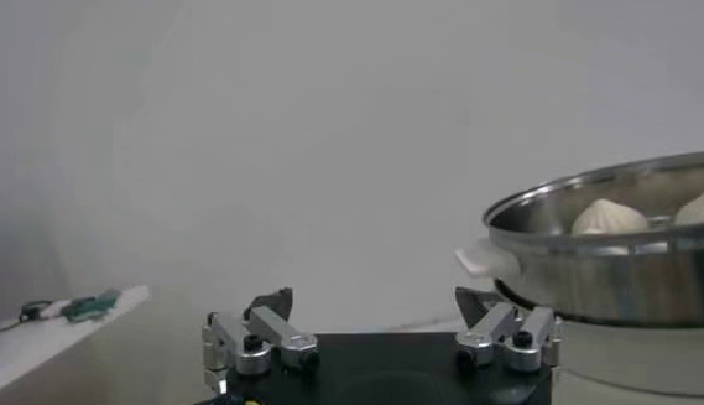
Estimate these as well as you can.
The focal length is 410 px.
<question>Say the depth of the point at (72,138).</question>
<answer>73.7 cm</answer>
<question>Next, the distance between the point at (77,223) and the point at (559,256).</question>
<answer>80.5 cm</answer>
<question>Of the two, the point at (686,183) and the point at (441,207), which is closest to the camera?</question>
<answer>the point at (686,183)</answer>
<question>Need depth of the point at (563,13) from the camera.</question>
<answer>64.9 cm</answer>
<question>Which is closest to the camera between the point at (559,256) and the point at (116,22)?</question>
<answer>the point at (559,256)</answer>
